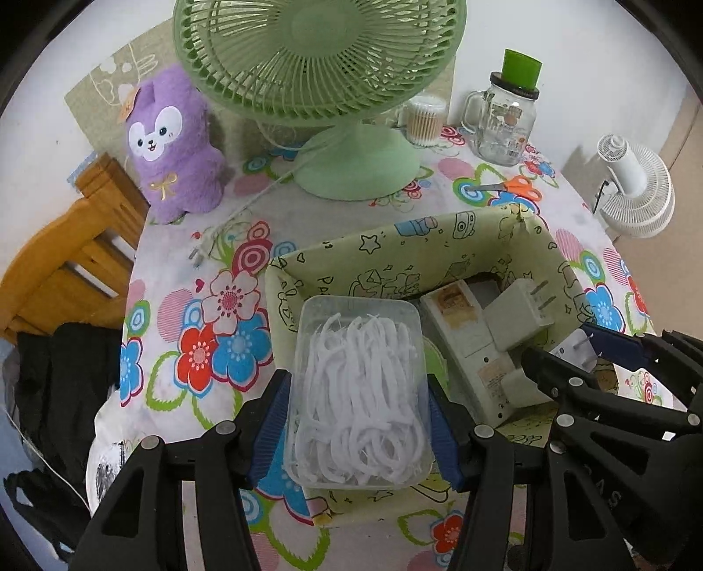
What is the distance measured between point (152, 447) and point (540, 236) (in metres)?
0.239

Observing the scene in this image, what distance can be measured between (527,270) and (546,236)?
0.114 ft

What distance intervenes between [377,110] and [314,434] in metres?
0.251

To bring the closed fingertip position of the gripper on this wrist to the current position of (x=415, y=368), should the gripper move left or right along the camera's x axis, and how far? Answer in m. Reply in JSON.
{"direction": "right", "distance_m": 0.027}

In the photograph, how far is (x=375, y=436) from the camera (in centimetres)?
10.2

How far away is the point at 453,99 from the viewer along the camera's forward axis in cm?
34.2

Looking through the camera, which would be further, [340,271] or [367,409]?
[340,271]

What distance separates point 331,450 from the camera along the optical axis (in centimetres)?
10.3

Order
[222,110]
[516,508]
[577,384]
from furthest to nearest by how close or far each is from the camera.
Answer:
1. [222,110]
2. [516,508]
3. [577,384]

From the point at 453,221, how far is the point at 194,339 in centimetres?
25.7

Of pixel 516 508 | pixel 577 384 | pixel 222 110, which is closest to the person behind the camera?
pixel 577 384

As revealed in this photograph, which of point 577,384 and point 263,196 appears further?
point 263,196

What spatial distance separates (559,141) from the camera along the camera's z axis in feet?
1.426

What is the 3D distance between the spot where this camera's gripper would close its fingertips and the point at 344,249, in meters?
0.074

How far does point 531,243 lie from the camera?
6.53 inches

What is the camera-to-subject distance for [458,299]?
20.7cm

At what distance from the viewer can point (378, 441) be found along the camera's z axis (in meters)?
0.101

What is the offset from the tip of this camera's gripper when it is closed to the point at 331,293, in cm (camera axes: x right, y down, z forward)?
(-1.5, -4.4, 5.2)

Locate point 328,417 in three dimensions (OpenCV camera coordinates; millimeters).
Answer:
(-11, 47, 108)

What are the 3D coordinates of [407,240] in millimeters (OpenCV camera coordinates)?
(33, -41, 162)

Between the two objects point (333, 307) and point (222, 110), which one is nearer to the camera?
point (333, 307)

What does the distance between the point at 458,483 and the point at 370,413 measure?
0.050 metres

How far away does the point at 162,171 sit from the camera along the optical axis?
0.238 meters

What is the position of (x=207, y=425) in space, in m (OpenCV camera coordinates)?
(-0.135, 0.109, 0.204)

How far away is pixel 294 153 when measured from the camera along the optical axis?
13.88 inches

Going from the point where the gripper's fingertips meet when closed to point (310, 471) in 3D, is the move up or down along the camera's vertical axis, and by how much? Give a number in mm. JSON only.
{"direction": "down", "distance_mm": 38}

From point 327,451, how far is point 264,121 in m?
0.252
